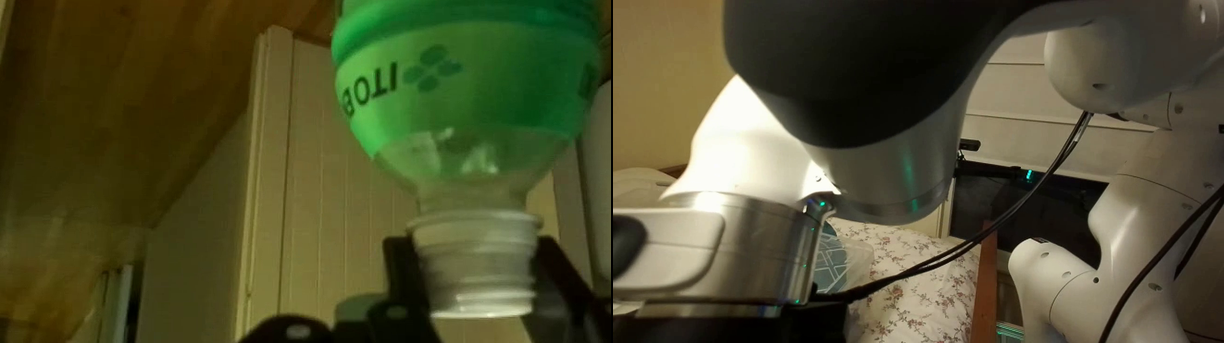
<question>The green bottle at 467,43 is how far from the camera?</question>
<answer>Approximately 0.14m.</answer>
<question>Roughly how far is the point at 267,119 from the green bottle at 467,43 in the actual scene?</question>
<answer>I'd say 1.61m.</answer>
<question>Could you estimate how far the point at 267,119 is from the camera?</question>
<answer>Roughly 1.74m from the viewpoint.</answer>
